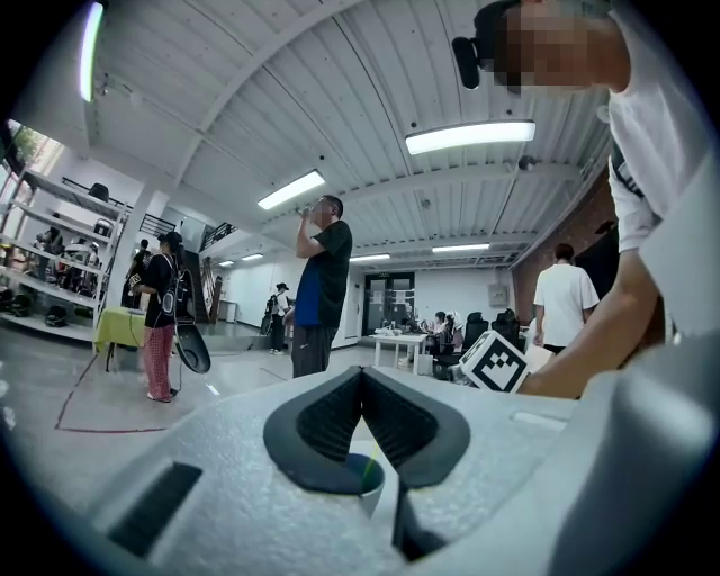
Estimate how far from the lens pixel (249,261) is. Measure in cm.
510.9 cm, roughly.
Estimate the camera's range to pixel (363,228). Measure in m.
3.744 m from the camera.
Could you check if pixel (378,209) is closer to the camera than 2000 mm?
no
